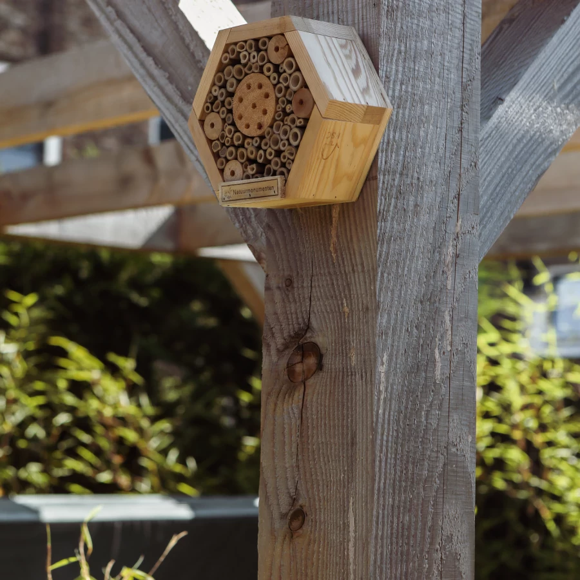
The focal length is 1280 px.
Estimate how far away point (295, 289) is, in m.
1.311
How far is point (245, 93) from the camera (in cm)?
125.3
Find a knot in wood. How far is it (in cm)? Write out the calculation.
Position in the image: (303, 362)
Opposite edges: (292, 381), (314, 343)
Apparent size = sqrt((314 - 292)^2 + (381 - 343)^2) = 44 px
Real size ≈ 4.5 cm
Depth = focal length * real size / apparent size = 1280 * 4.5 / 44 = 130.9 cm
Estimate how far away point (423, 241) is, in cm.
127.2
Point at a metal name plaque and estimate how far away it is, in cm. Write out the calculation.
Position in the image: (252, 191)
Opposite edges: (220, 195), (284, 185)
Apparent size = sqrt((284 - 220)^2 + (195 - 185)^2) = 65 px
Real size ≈ 6.4 cm
Depth = focal length * real size / apparent size = 1280 * 6.4 / 65 = 126.0 cm
